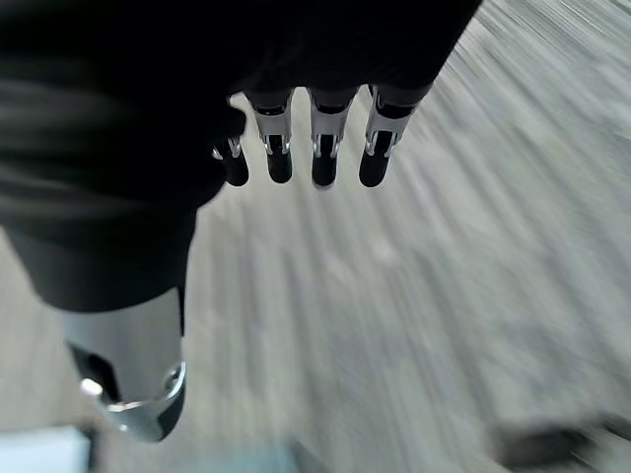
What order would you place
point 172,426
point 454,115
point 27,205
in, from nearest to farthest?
1. point 27,205
2. point 172,426
3. point 454,115

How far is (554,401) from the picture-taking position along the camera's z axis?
0.48 meters

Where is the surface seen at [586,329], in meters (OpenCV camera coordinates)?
(0.460, 0.126, 0.501)

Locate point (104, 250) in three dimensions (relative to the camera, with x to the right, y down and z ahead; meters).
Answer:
(-0.068, 0.000, 0.108)

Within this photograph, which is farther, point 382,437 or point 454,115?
point 454,115

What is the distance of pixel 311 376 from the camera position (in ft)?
1.93

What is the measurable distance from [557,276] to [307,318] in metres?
0.45

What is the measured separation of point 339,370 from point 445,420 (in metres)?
0.18

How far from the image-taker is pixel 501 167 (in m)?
0.65

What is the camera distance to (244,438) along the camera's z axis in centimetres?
58.3

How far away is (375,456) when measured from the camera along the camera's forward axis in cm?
51.4

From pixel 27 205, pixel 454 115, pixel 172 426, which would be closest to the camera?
pixel 27 205

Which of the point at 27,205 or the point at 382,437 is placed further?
the point at 382,437

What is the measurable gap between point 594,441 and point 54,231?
65.2 cm

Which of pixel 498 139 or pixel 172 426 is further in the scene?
pixel 498 139

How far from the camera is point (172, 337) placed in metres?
0.14

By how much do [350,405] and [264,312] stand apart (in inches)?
9.58

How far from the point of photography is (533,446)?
0.46 meters

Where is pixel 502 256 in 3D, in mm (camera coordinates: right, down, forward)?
(375, 9, 582)

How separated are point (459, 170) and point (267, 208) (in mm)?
437

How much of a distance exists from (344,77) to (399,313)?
52.2 cm

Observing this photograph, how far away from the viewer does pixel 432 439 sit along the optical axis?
0.50m

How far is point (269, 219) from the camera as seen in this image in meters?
0.74
